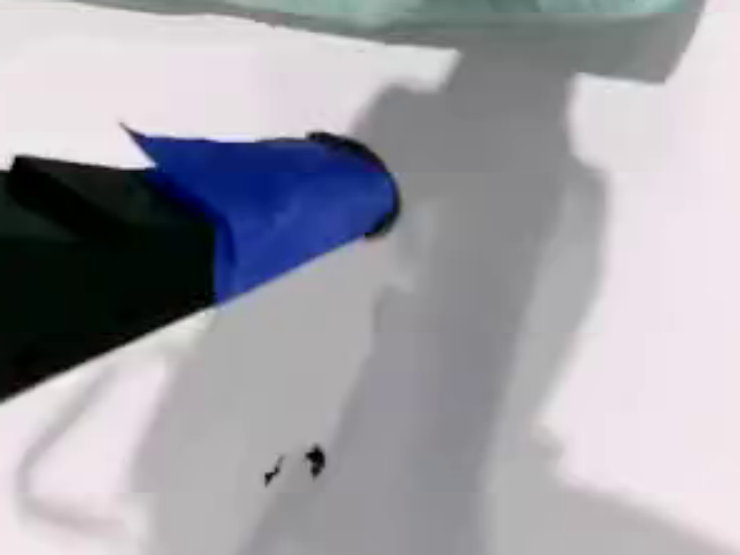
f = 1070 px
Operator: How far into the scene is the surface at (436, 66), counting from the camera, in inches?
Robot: Maybe 5.7 in.
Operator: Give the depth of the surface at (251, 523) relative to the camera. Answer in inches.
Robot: Maybe 6.1 in.
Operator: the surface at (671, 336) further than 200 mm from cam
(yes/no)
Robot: No.
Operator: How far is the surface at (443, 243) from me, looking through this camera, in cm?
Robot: Somewhere near 14.2 cm.
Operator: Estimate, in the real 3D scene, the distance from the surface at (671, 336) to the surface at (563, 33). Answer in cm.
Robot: Roughly 4.5 cm.
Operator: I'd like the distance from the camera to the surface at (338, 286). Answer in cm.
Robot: It's 15.2 cm away.
